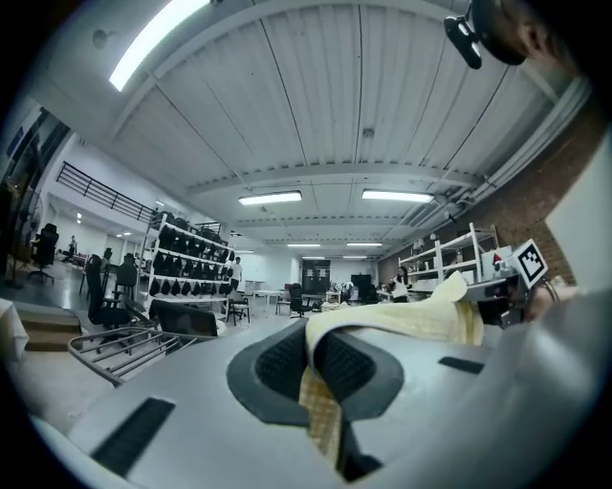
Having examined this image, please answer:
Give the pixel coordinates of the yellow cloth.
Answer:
(320, 406)

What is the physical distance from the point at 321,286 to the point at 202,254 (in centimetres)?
438.7

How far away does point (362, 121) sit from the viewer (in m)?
1.31

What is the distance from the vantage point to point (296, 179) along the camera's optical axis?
7.118ft

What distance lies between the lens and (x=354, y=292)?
6.83 m

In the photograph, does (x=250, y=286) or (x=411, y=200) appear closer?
(x=411, y=200)

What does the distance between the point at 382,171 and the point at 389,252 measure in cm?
409.9

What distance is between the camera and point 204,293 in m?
2.59

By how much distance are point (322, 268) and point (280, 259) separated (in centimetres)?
175.9

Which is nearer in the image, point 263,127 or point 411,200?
point 263,127

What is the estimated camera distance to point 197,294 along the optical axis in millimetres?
2390

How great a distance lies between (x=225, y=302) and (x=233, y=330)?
1.10m

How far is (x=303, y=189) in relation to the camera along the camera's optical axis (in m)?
2.75

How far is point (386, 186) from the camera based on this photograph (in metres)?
2.42

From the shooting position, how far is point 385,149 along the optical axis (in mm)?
1636

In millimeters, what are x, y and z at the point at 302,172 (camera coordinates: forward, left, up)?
(2098, 86, 1144)

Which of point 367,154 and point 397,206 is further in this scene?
point 397,206

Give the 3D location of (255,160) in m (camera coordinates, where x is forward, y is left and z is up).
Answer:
(2.019, 0.831, 1.349)
